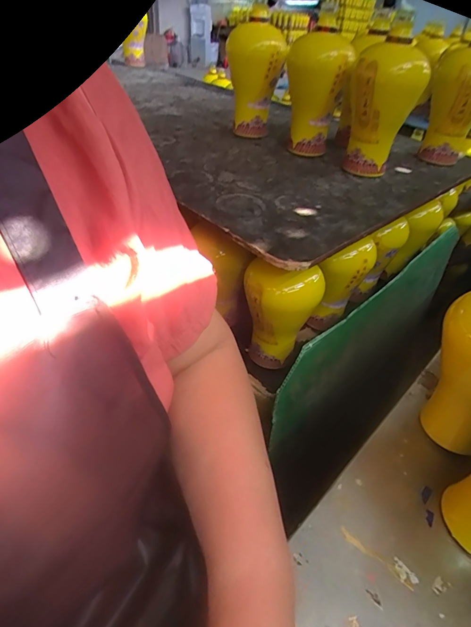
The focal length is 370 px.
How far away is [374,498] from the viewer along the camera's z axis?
357mm

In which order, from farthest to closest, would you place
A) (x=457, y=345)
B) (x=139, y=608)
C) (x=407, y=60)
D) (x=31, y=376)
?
(x=407, y=60)
(x=457, y=345)
(x=139, y=608)
(x=31, y=376)

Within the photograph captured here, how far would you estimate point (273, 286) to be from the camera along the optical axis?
0.469m

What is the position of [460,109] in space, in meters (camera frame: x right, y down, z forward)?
(0.296, -0.269, 0.489)

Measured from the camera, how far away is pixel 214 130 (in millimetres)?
709

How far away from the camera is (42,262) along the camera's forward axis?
0.186 m

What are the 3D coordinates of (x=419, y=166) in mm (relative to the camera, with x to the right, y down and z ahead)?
(305, -244, 613)

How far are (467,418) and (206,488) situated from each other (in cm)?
27.0

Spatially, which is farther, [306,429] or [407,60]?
[306,429]

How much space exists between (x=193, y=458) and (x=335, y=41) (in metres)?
0.553

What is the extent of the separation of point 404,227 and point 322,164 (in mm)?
168

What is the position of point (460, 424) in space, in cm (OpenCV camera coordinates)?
(22.6, 11.2, 37.2)

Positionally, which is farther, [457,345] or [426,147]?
[426,147]

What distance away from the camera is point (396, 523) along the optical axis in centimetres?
34.2

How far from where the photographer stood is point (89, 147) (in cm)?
17.9

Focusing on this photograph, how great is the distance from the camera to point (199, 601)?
1.086ft

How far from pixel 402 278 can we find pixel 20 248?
0.588 m

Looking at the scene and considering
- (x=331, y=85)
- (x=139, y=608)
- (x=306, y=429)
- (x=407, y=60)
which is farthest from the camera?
(x=306, y=429)

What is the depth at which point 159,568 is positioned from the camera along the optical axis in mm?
308

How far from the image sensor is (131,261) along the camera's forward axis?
20.5 cm

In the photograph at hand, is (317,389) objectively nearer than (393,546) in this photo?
No

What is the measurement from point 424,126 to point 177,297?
0.741 m

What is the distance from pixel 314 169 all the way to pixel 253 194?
15.0cm
